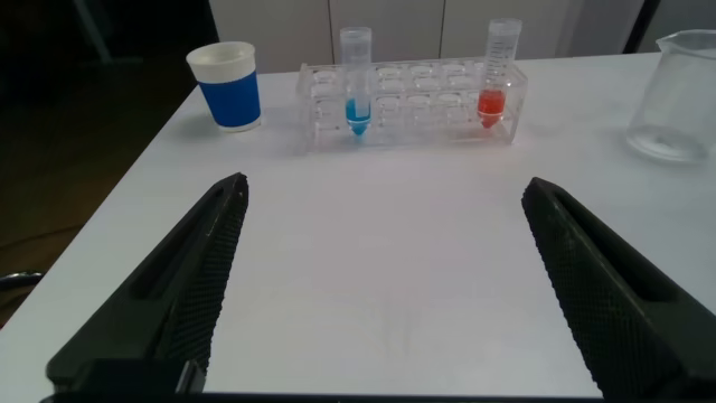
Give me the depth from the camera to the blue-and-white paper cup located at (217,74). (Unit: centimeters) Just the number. 40.3
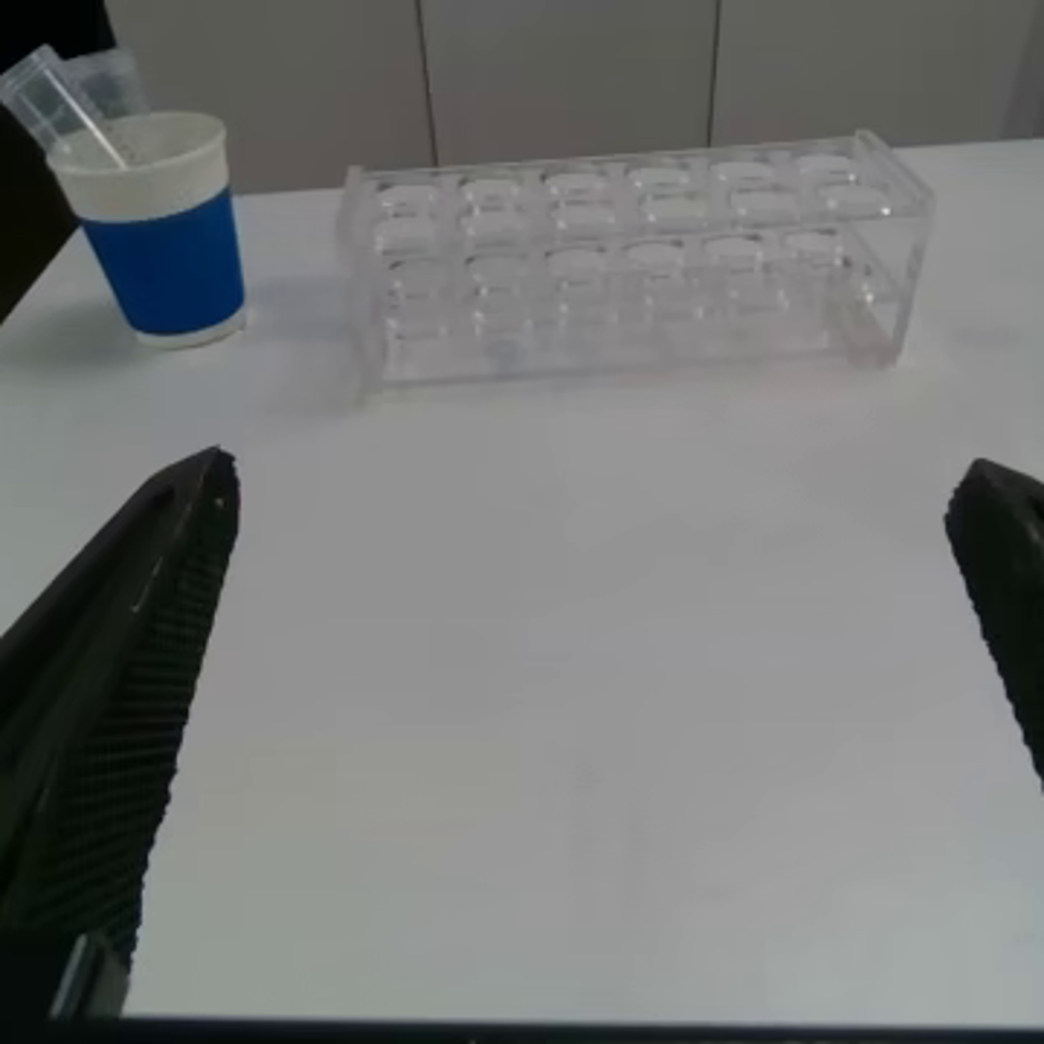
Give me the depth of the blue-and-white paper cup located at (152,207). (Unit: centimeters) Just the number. 40.5
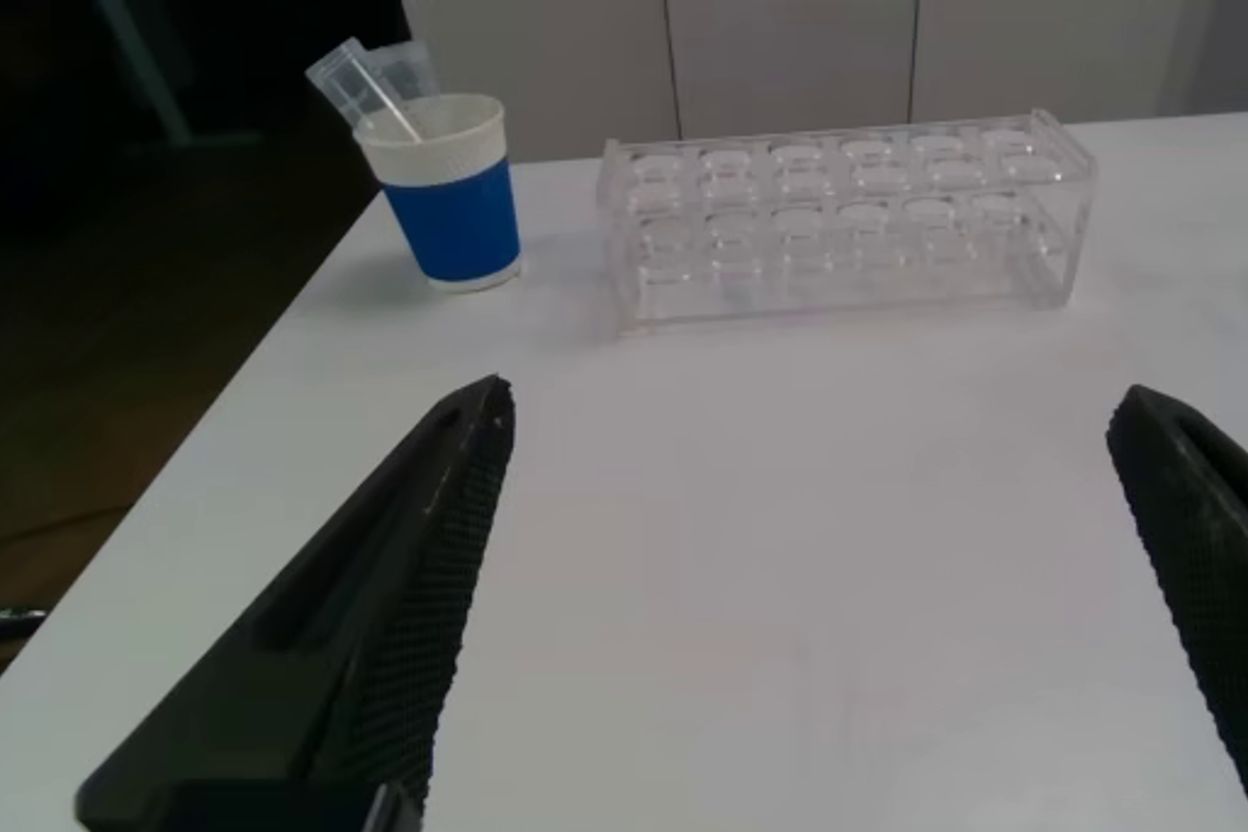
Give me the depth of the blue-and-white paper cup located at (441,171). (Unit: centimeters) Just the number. 40.4
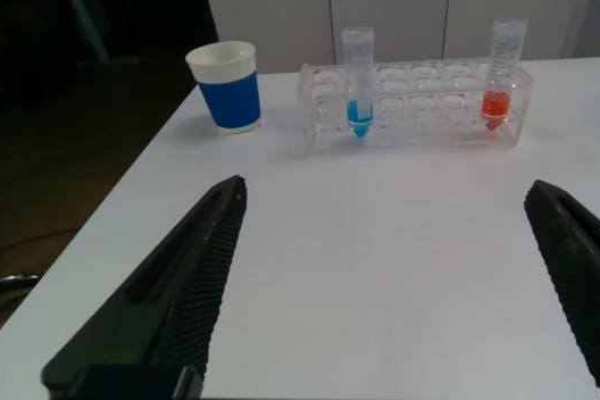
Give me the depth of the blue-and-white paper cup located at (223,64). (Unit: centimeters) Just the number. 39.4
